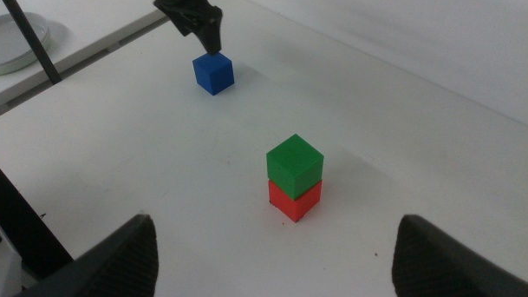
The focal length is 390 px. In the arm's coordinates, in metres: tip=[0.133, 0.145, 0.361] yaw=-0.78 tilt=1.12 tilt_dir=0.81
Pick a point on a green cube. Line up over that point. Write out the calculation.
Green cube: at (295, 165)
Spot straight below the gripper: below the image
Offset right in the image: about 0.032 m
Offset up in the image: about 0.240 m
Image right, in the arm's axes = (cos(yaw), sin(yaw)) = (cos(-0.78), sin(-0.78)) = (0.711, -0.703)
Image up, in the arm's axes = (-sin(yaw), cos(yaw)) = (0.703, 0.711)
Move = offset right * image right + offset up * image up = 0.032 * (0.711, -0.703) + 0.240 * (0.703, 0.711) = (0.191, 0.148) m
Target = tip + move = (0.133, 0.145) + (0.191, 0.148) = (0.324, 0.293) m
Distance to move = sqrt(0.191^2 + 0.148^2) = 0.242 m
Already lined up (within 0.02 m)? 0.242 >= 0.02, so no
